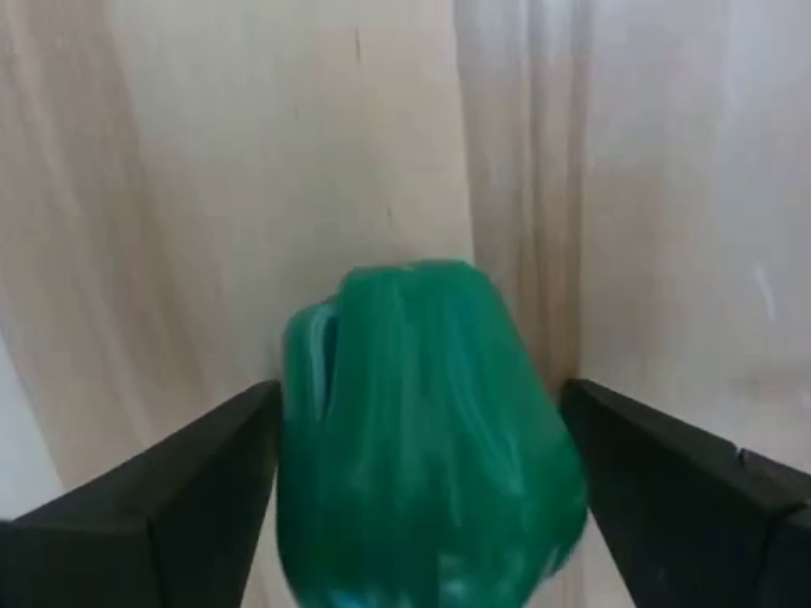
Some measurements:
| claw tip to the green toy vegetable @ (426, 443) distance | 2.9 cm |
